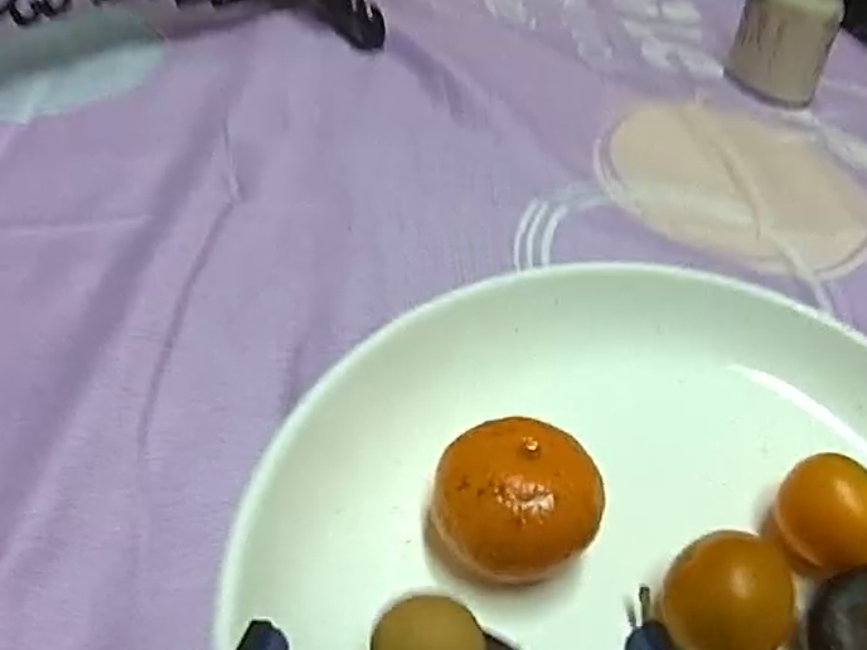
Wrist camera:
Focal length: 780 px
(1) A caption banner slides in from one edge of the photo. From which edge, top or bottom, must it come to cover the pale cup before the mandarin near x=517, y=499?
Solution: Top
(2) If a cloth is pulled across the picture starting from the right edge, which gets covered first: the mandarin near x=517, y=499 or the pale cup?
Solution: The pale cup
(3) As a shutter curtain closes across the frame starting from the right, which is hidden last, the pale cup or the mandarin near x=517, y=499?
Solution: The mandarin
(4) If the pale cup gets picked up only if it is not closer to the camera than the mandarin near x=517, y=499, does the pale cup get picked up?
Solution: Yes
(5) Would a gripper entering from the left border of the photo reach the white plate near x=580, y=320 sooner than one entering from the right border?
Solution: No
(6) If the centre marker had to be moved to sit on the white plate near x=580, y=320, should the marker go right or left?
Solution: Right
